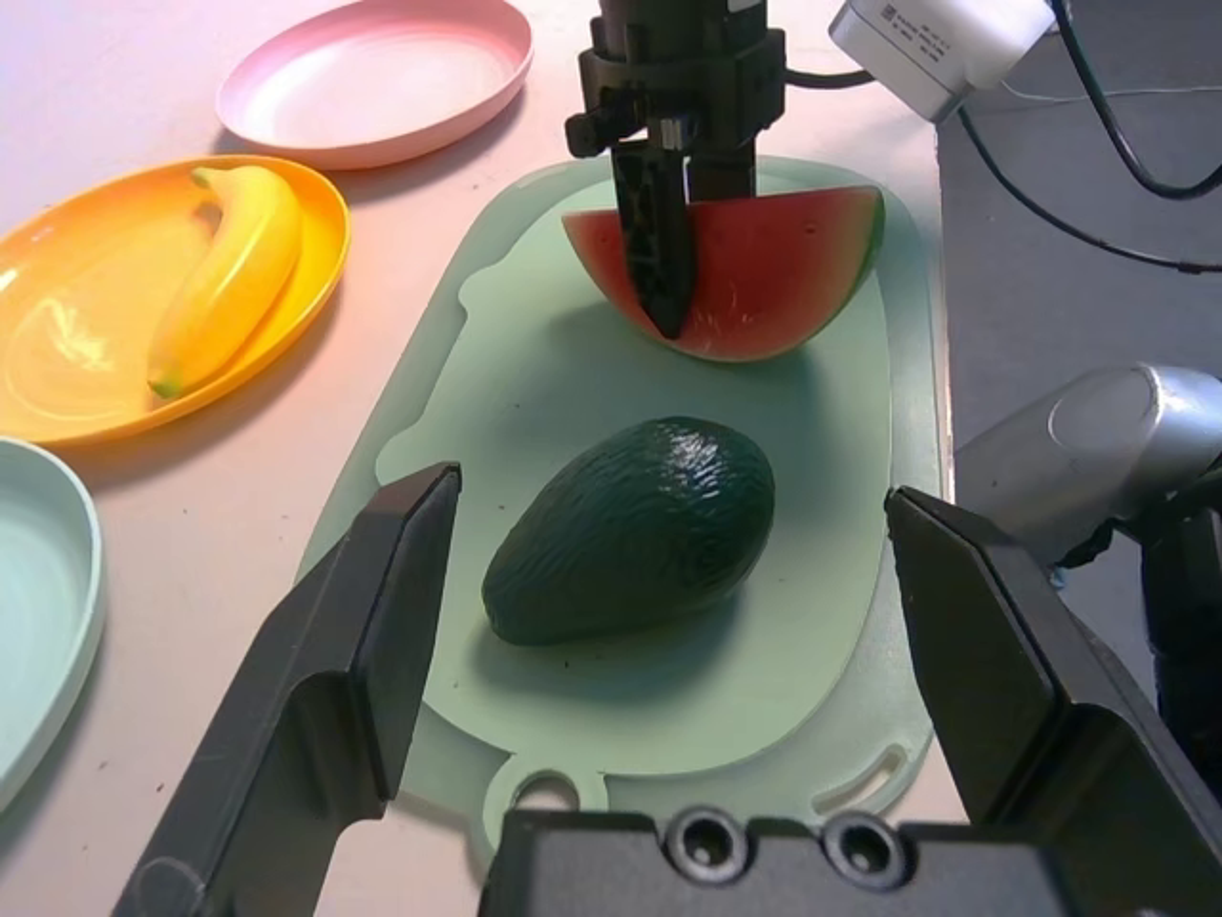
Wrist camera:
Before I go further, how long is the avocado at (646, 530) (centimetres)? Just the number.
8.5

Is the avocado at (646, 530) more than 3 cm wide, edge to edge? (yes/no)
Yes.

What's nearer the camera in this picture, the avocado at (646, 530) or the mint green plate at (48, 520)?
avocado

